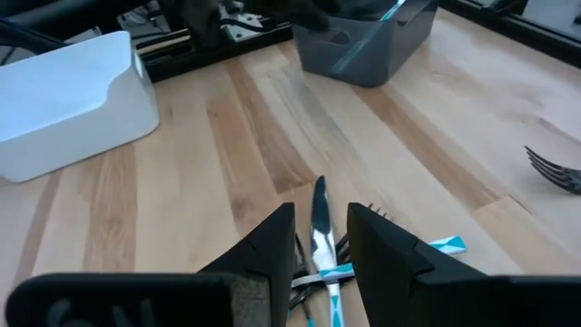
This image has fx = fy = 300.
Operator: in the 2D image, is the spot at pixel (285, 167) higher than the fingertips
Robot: yes
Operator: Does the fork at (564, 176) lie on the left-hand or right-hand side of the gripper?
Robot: right
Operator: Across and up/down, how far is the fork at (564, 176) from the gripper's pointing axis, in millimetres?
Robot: right: 207 mm; down: 36 mm
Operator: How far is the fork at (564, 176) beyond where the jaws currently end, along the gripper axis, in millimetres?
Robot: around 121 mm
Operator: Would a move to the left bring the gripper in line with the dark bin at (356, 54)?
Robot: no
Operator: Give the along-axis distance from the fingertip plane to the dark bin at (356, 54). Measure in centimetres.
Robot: around 26.7 cm
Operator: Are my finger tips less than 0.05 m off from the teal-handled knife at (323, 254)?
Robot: no
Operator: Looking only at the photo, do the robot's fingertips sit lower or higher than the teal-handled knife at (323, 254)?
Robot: higher
